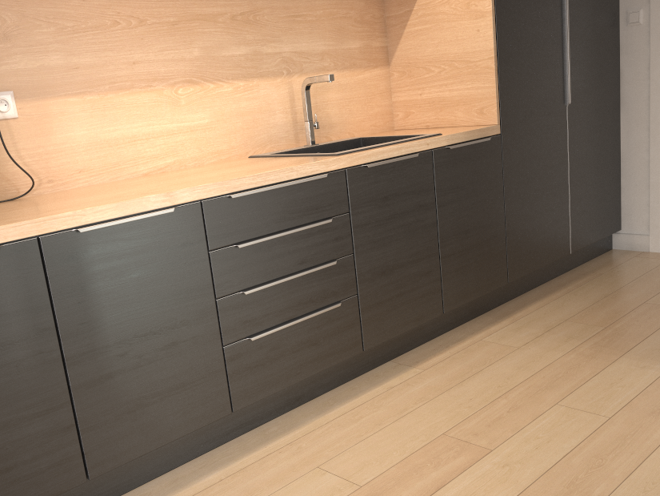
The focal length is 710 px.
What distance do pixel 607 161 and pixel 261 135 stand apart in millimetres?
2043

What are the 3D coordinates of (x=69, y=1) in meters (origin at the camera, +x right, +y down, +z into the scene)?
(-0.88, -0.83, 2.37)

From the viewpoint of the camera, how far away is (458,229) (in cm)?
303

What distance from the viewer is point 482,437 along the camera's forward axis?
2173 millimetres

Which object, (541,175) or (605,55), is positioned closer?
(541,175)

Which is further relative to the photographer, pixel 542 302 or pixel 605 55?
pixel 605 55

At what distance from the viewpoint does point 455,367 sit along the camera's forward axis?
2725 millimetres

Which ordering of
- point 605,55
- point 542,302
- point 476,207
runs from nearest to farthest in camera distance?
point 476,207
point 542,302
point 605,55

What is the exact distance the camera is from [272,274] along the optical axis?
7.61 ft

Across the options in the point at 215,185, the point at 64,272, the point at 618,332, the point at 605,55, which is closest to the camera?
the point at 64,272

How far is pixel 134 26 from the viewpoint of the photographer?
255 centimetres

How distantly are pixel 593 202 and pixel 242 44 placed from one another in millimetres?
2101

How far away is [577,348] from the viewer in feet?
9.16

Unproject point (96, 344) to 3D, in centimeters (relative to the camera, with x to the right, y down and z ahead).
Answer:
(-63, 26, 190)

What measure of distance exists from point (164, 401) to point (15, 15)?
1.31 m

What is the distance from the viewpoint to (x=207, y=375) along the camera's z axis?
217cm

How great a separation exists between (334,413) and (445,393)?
40 centimetres

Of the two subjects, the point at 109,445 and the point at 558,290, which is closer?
the point at 109,445

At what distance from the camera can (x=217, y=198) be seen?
214 centimetres

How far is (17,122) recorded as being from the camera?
2282 mm

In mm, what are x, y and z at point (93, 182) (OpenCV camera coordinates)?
(-835, -231, 2482)

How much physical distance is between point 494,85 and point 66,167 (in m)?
1.83

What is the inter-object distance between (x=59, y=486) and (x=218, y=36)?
1772 mm
